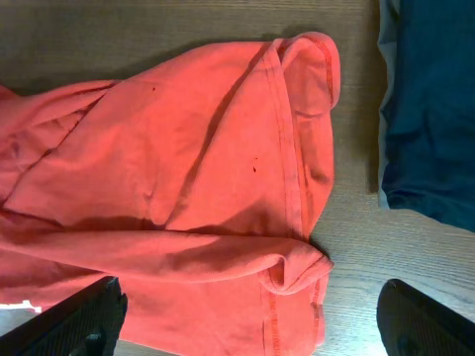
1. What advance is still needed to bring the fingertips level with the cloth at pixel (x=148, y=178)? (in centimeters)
22.4
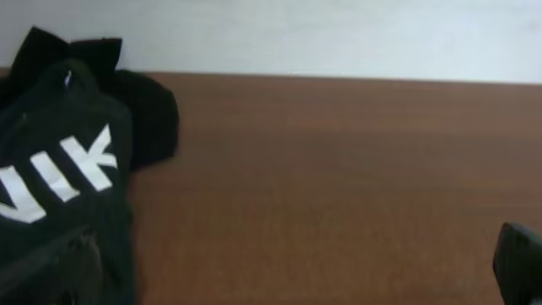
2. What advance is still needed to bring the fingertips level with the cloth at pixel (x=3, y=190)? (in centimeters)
21.4
